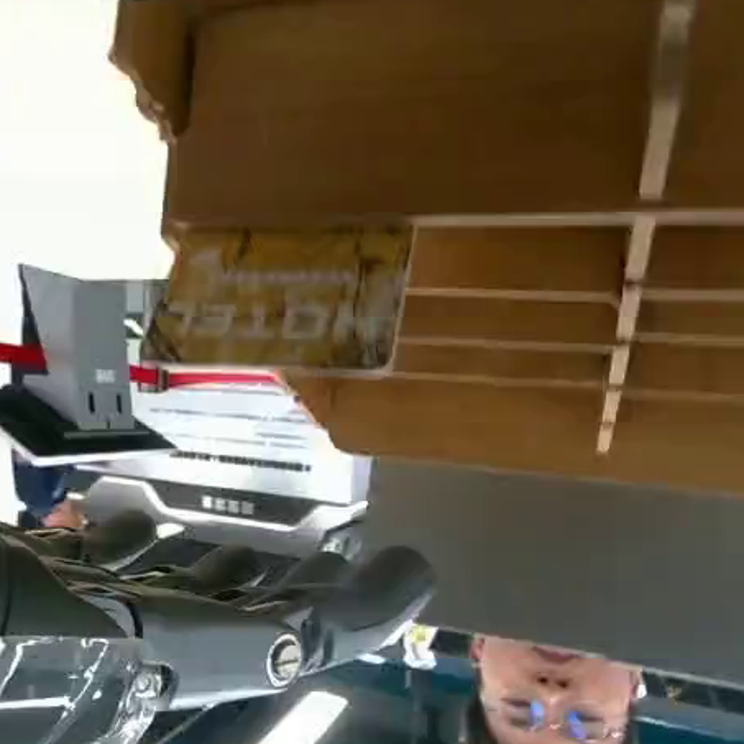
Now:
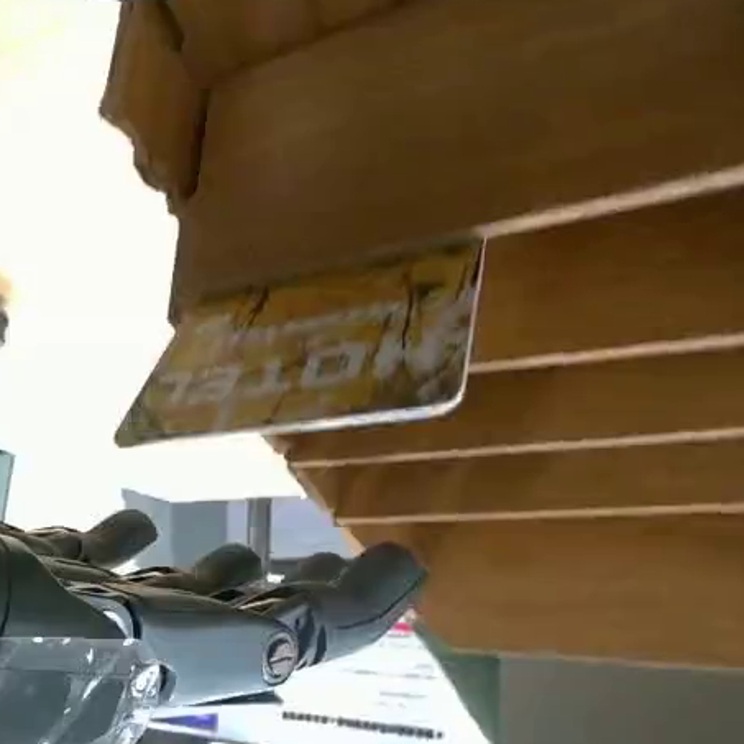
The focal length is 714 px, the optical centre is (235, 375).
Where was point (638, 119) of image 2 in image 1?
[533, 156]
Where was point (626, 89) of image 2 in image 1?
[530, 128]
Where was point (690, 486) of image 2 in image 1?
[527, 367]
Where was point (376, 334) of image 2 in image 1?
[335, 299]
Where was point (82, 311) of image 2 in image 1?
[21, 131]
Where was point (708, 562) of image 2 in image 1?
[533, 401]
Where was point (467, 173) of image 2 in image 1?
[409, 170]
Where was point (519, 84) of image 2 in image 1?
[457, 100]
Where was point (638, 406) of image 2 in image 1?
[501, 320]
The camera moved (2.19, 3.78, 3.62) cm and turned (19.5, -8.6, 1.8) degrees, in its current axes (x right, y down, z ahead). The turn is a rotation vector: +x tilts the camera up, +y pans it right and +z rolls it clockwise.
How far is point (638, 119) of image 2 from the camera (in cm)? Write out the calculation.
Same point in image 1: (533, 156)
Lens distortion: small
With the camera's turn undone = (533, 156) rotated by (-19.5, 8.6, -1.8) degrees = (647, 388)
Shift in y = 388 - 119 = 269 px
Pixels from centre = 388 - 375 = 13 px
Depth = (focal length * move down - pixels from centre * move ahead) / shift = (714 * 3.78 - 13 * 3.62) / 269 = (2698.92 - 47.06) / 269 = 2651.86 / 269 = 9.9 cm
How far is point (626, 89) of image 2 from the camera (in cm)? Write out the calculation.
Same point in image 1: (530, 128)
Lens distortion: small
With the camera's turn undone = (530, 128) rotated by (-19.5, 8.6, -1.8) degrees = (638, 361)
Shift in y = 361 - 89 = 272 px
Pixels from centre = 361 - 375 = -14 px
Depth = (focal length * move down - pixels from centre * move ahead) / shift = (714 * 3.78 - (-14) * 3.62) / 272 = (2698.92 - (-50.68)) / 272 = 2749.6 / 272 = 10.1 cm
